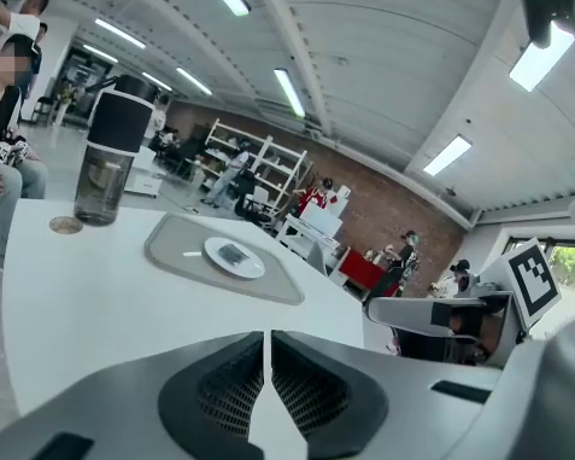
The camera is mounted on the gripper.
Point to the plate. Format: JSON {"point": [251, 267]}
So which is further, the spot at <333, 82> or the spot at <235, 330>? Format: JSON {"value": "spot at <333, 82>"}
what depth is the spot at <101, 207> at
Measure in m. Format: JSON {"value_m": 0.22}
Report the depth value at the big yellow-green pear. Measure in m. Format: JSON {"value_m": null}
